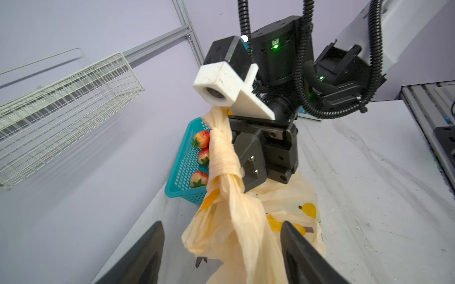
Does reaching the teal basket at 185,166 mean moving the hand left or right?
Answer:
left
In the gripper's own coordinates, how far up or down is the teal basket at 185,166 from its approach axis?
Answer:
down by 21.2cm
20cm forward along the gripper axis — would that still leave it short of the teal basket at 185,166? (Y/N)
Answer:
Y
